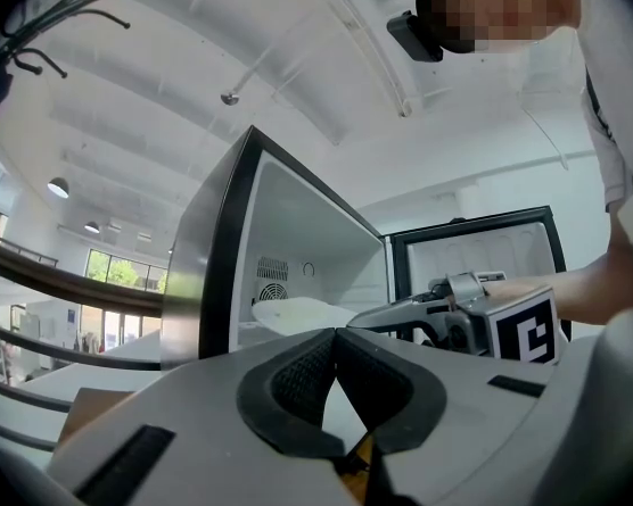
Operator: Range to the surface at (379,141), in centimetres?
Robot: The camera is 260.2 cm from the surface at (379,141).
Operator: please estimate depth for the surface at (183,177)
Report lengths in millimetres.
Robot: Maybe 3514 mm.
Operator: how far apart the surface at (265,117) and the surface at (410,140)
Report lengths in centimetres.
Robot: Straight line: 264.5 cm.
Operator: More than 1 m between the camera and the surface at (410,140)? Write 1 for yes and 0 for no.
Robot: 1
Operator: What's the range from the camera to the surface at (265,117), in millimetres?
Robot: The surface at (265,117) sits about 2700 mm away.
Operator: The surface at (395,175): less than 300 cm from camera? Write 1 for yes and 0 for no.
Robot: 1
